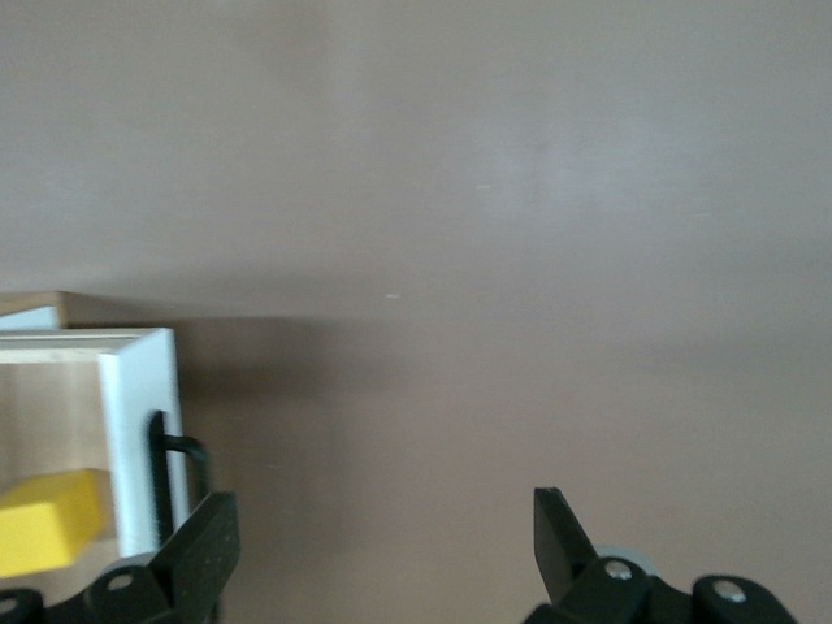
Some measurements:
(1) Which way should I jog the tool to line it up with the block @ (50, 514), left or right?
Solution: Left
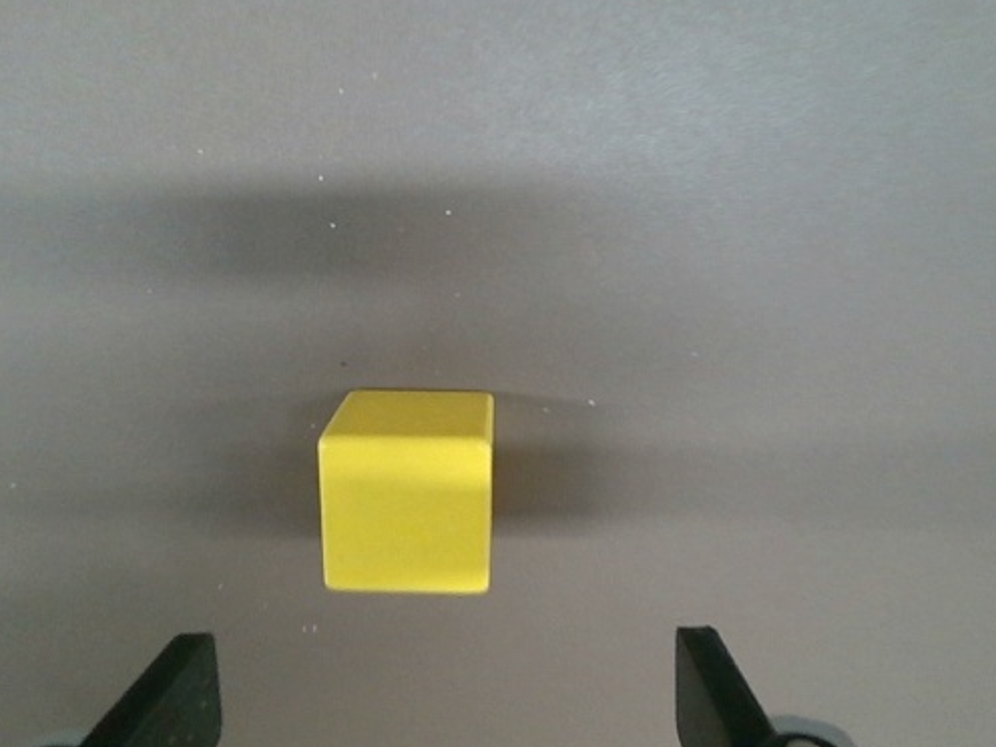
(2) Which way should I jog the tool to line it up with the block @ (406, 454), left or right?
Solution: Left
